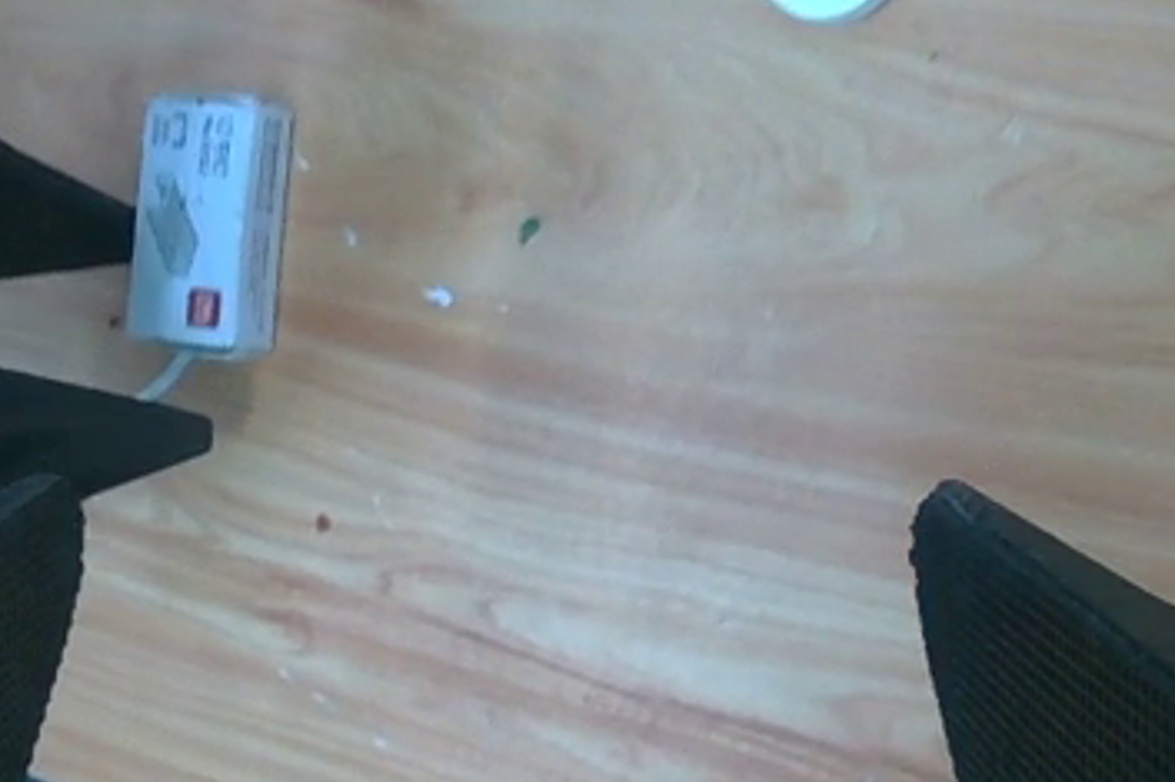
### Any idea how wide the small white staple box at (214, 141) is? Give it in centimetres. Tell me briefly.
The estimated width of the small white staple box at (214, 141) is 3.4 centimetres.

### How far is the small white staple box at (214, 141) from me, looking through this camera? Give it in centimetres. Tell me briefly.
The z-distance from the camera to the small white staple box at (214, 141) is 32.0 centimetres.

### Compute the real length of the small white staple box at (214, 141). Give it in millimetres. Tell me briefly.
The actual length of the small white staple box at (214, 141) is close to 57 millimetres.

